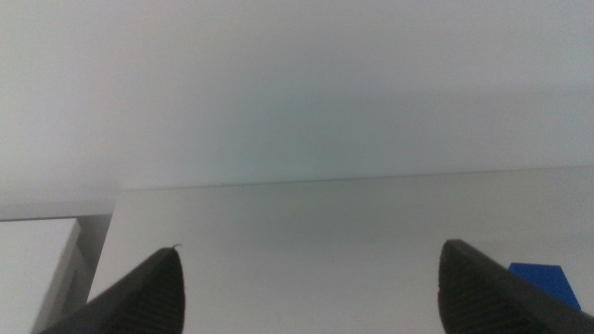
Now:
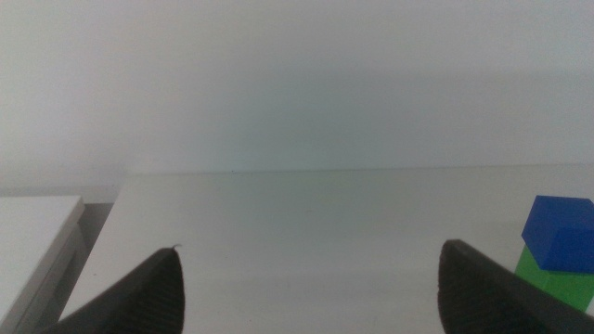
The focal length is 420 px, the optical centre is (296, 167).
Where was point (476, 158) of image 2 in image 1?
[464, 167]
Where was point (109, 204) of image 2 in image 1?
[107, 218]
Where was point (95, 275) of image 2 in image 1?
hidden
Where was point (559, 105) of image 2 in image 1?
[549, 118]
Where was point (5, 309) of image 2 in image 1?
out of view
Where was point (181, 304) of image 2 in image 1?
on the gripper
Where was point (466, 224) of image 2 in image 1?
hidden
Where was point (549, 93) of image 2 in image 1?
[541, 108]
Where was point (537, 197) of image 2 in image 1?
[514, 266]
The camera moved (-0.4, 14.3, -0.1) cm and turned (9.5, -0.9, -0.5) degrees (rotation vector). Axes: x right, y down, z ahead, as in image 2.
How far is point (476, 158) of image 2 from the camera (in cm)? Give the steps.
Same point in image 1: (464, 167)
Lens distortion: small
Without the rotation = (464, 167) rotated by (-9.5, 0.9, 0.5) degrees = (474, 239)
Shift in y = 239 - 158 = 81 px
Pixels from centre = 239 - 167 = 72 px
Depth = (focal length * move down - pixels from centre * move ahead) / shift = (420 * 14.3 - 72 * (-0.1)) / 81 = (6006 - (-7.2)) / 81 = 6013.2 / 81 = 74.2 cm
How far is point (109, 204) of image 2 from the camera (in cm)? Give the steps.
Same point in image 1: (107, 218)
Lens distortion: small
Without the rotation = (107, 218) rotated by (-9.5, 0.9, 0.5) degrees = (108, 288)
Shift in y = 288 - 204 = 84 px
Pixels from centre = 288 - 167 = 121 px
Depth = (focal length * move down - pixels from centre * move ahead) / shift = (420 * 14.3 - 121 * (-0.1)) / 84 = (6006 - (-12.1)) / 84 = 6018.1 / 84 = 71.6 cm
